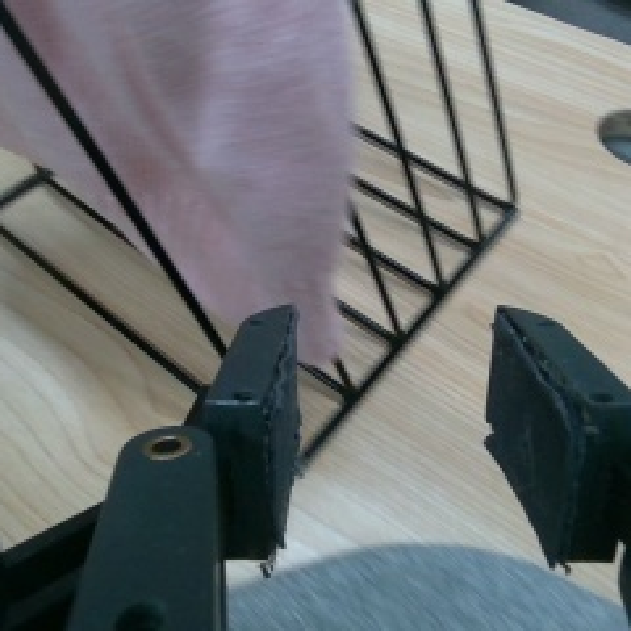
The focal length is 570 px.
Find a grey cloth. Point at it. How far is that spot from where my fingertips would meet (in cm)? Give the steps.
Where the fingertips would meet: at (391, 348), depth ≈ 11.2 cm
Grey cloth: at (395, 587), depth ≈ 17.1 cm
Ahead = object depth − fingertip depth = 17.1 − 11.2 = 5.9 cm
Right of the fingertips ≈ 0.6 cm
Down from the fingertips ≈ 7.5 cm
Straight-line distance = √(ahead² + right² + down²) = √(5.9² + 0.6² + 7.5²) = 9.6 cm
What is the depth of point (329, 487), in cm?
19.4
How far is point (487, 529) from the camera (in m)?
0.19
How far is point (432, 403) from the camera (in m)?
0.21
